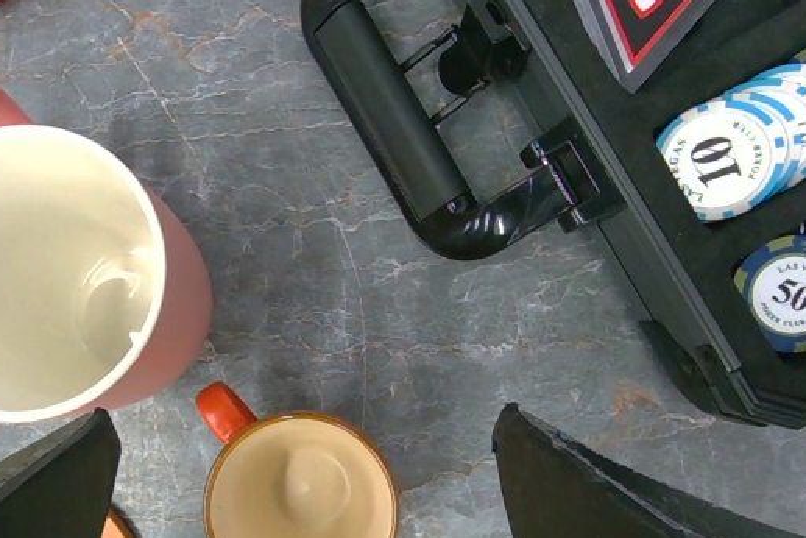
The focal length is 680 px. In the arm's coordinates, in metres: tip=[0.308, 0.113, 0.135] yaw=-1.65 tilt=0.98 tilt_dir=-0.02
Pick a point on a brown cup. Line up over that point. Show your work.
Brown cup: at (298, 488)
Going straight down, the gripper lands at: (323, 420)
Offset right in the picture: about -0.013 m
Offset up in the picture: about -0.029 m
Picture right, in the arm's axes = (cos(yaw), sin(yaw)) = (cos(-1.65), sin(-1.65)) = (-0.079, -0.997)
Picture up, in the arm's axes = (-sin(yaw), cos(yaw)) = (0.997, -0.079)
Move = offset right * picture right + offset up * picture up = -0.013 * (-0.079, -0.997) + (-0.029) * (0.997, -0.079) = (-0.028, 0.015) m
Goal = tip + move = (0.308, 0.113) + (-0.028, 0.015) = (0.280, 0.128) m
Distance to move = sqrt((-0.028)^2 + 0.015^2) = 0.032 m
Lined up already (within 0.02 m)? 0.032 >= 0.02, so no
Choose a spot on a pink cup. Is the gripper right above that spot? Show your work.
Pink cup: at (45, 301)
Going straight down, the gripper lands at: (323, 420)
Offset right in the picture: about -0.106 m
Offset up in the picture: about 0.043 m
Picture right, in the arm's axes = (cos(yaw), sin(yaw)) = (cos(-1.65), sin(-1.65)) = (-0.079, -0.997)
Picture up, in the arm's axes = (-sin(yaw), cos(yaw)) = (0.997, -0.079)
Move = offset right * picture right + offset up * picture up = -0.106 * (-0.079, -0.997) + 0.043 * (0.997, -0.079) = (0.051, 0.102) m
Goal = tip + move = (0.308, 0.113) + (0.051, 0.102) = (0.359, 0.215) m
Distance to move = sqrt(0.051^2 + 0.102^2) = 0.114 m
Lined up (within 0.02 m)? 0.114 >= 0.02, so no
